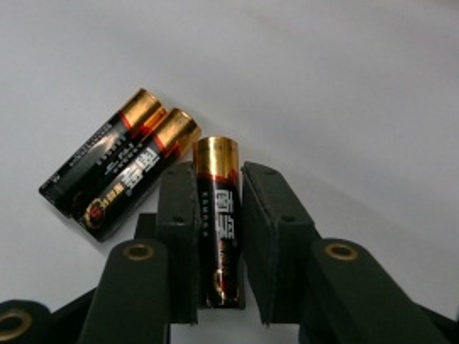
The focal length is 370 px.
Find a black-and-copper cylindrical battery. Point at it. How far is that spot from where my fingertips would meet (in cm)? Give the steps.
Where the fingertips would meet: pixel (216, 192), depth ≈ 11.2 cm
Black-and-copper cylindrical battery: pixel (214, 149), depth ≈ 9.4 cm
Ahead = object depth - fingertip depth = 9.4 - 11.2 = -1.8 cm
Right of the fingertips ≈ -0.2 cm
Down from the fingertips ≈ -1.2 cm
Straight-line distance = √(ahead² + right² + down²) = √((-1.8)² + (-0.2)² + (-1.2)²) = 2.2 cm
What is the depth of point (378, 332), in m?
0.050
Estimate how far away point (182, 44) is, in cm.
15.1
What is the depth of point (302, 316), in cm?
7.5
